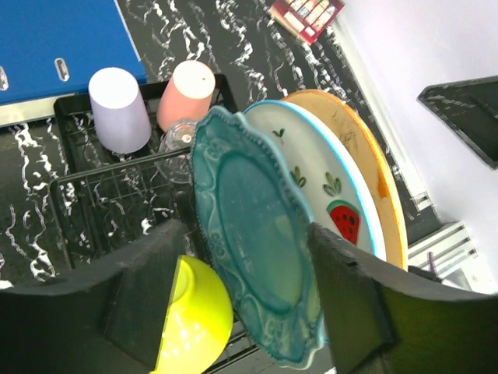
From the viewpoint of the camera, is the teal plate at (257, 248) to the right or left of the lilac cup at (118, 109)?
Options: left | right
right
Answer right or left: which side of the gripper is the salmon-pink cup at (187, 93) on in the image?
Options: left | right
left
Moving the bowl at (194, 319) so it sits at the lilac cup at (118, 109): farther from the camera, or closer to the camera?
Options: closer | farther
farther
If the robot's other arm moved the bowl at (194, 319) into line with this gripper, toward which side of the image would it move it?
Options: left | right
right
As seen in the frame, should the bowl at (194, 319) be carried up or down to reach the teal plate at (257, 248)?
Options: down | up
up
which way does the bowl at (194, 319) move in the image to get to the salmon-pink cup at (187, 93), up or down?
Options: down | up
up
